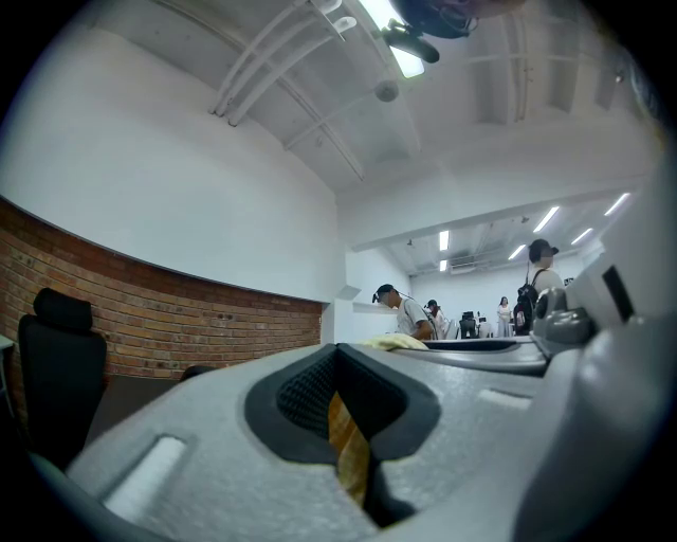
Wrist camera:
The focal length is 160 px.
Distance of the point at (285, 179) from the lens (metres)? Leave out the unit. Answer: 1.5
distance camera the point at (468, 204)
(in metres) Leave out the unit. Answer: 1.3
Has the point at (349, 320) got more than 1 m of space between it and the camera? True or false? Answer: True.
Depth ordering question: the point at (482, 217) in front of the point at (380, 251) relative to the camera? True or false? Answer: True.
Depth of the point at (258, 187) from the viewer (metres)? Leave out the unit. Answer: 1.2
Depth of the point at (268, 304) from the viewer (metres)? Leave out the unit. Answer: 1.3
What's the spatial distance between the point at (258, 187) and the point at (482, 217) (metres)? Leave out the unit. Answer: 2.2
